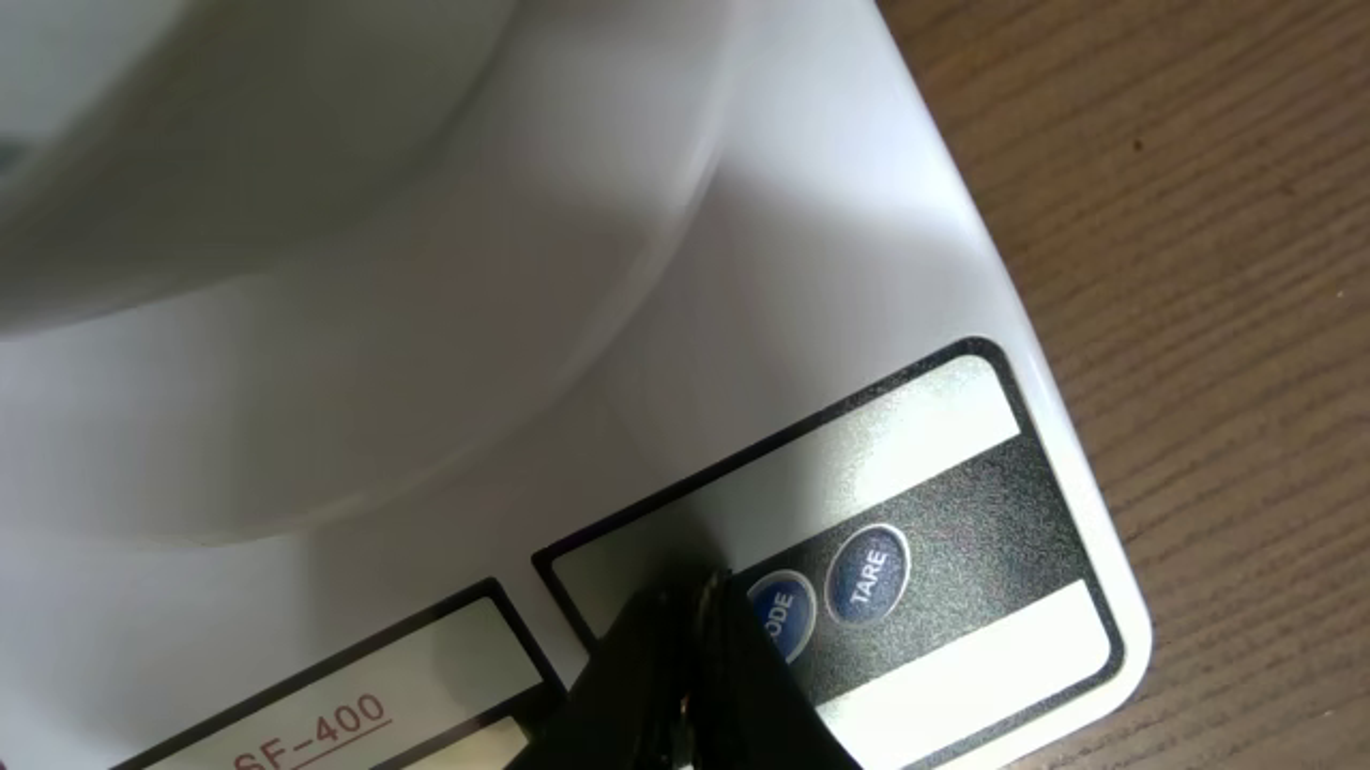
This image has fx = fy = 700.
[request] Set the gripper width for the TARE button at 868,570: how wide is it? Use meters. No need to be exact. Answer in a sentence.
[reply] The TARE button at 868,570 is approximately 0.01m in width.
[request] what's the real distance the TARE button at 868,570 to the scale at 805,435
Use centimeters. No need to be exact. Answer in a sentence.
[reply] The straight-line distance between the TARE button at 868,570 and the scale at 805,435 is 2cm.
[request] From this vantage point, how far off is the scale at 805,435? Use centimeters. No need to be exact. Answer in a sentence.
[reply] The estimated depth of the scale at 805,435 from the camera is 9cm.
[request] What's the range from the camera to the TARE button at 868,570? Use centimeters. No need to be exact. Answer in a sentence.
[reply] Relative to the camera, the TARE button at 868,570 sits at a depth of 10cm.
